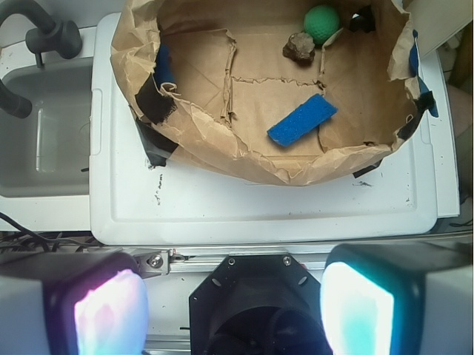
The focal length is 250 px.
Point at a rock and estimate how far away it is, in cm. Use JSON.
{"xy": [300, 46], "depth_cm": 26.7}
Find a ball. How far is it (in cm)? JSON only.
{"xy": [321, 23], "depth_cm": 26.3}
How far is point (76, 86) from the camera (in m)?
0.340
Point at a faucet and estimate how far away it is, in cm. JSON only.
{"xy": [37, 29], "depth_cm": 27.4}
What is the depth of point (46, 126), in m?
0.361
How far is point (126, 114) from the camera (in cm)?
29.7
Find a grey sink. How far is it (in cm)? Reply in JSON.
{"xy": [44, 140], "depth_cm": 35.9}
